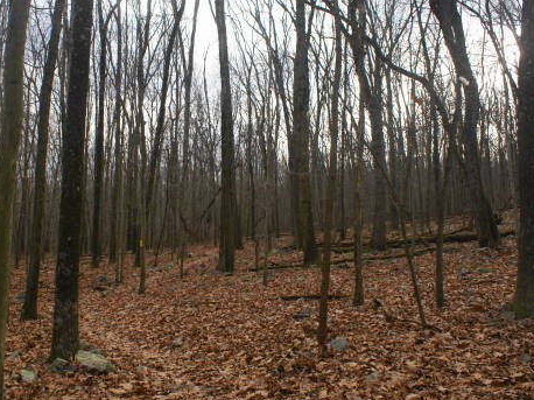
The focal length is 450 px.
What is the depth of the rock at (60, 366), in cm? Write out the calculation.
Edges: (48, 364), (72, 368)
Actual size ≈ 30.1 cm
Size in the image = sqrt((72 - 48)^2 + (368 - 364)^2) = 24 px
Depth = focal length * actual size / size in the image = 450 * 30.1 / 24 = 564.4 cm
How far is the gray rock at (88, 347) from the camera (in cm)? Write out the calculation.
Edges: (79, 345), (101, 350)
Actual size ≈ 31.8 cm
Size in the image = sqrt((101 - 79)^2 + (350 - 345)^2) = 23 px
Depth = focal length * actual size / size in the image = 450 * 31.8 / 23 = 622.2 cm
